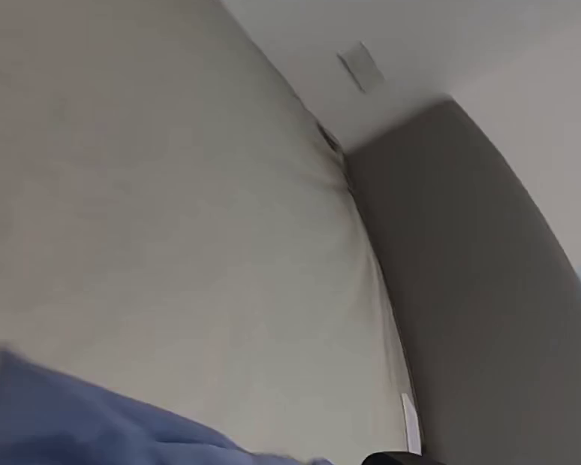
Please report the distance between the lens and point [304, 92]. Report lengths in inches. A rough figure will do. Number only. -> 59
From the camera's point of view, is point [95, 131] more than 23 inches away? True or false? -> False
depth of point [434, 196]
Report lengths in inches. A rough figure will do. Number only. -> 52
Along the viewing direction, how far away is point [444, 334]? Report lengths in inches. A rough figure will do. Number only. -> 42
